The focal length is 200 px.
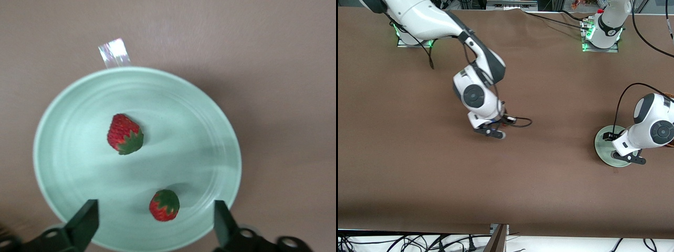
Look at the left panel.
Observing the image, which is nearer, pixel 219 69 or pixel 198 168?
pixel 219 69

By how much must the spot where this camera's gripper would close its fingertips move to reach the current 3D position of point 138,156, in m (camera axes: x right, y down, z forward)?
(-0.022, -0.033, 0.048)

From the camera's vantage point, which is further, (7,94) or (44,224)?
(44,224)

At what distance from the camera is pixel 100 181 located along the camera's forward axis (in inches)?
8.69

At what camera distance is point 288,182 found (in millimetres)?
222

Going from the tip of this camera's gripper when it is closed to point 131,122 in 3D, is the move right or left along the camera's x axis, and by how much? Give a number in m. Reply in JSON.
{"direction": "left", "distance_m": 0.025}

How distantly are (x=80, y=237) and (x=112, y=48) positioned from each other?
15.3 centimetres

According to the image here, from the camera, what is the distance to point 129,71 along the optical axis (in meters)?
0.17

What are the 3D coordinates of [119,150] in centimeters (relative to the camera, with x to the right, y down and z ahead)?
(-4.5, 2.0, 18.2)

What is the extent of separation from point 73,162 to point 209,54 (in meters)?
0.17

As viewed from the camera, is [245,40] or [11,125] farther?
[11,125]

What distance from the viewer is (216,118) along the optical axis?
0.18 meters

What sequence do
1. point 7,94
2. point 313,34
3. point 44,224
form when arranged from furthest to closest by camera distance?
point 44,224
point 7,94
point 313,34

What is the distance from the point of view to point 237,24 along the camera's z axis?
0.18 metres

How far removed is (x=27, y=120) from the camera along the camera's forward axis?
0.21 meters

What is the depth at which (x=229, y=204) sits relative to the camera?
202 millimetres

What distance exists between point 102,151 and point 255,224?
19.5cm

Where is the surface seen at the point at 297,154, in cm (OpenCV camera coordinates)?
(13.5, 2.7, 21.3)

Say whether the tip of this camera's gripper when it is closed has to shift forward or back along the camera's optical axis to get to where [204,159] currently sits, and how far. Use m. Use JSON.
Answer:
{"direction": "forward", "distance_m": 0.045}

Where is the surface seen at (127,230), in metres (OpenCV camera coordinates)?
(-0.047, 0.116, 0.229)

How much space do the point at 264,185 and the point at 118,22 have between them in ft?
0.73

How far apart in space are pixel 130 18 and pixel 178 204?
183 mm

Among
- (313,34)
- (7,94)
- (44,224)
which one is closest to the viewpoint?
(313,34)

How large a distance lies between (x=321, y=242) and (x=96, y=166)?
281 millimetres

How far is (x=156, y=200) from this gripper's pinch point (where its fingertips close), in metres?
0.04

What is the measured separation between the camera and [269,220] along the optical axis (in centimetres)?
23.7

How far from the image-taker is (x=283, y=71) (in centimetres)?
18.9
